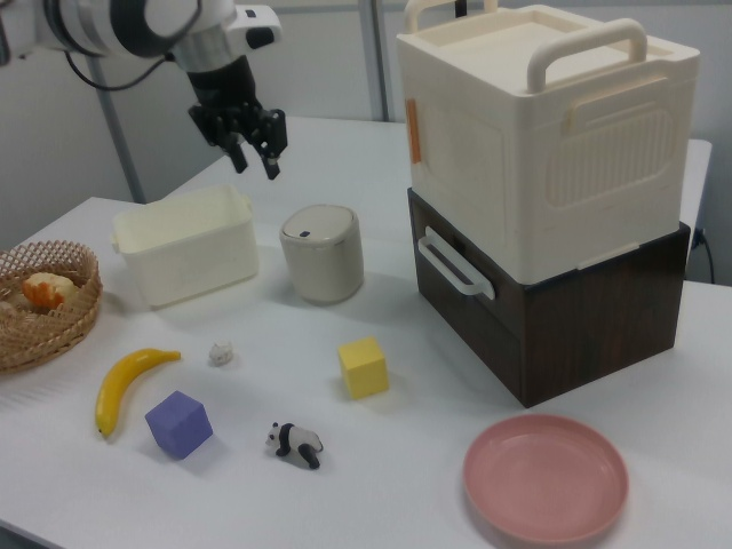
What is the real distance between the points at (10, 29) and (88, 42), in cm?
7.2
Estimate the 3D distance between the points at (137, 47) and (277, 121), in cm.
20.9
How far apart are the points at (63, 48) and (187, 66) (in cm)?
13.2
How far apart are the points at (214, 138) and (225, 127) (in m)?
0.04
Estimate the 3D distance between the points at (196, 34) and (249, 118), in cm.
12.8
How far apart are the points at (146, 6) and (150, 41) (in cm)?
3.5
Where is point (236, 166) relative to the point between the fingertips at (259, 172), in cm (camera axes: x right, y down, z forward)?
-3.1, -0.7, -0.3
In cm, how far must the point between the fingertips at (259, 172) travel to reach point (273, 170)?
3.9
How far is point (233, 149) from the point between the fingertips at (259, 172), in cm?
4.5
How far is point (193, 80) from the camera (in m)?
0.83
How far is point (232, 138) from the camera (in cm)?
94.6
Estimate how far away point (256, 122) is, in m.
0.88
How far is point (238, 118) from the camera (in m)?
0.87
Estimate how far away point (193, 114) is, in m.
0.91
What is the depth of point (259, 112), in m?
0.86
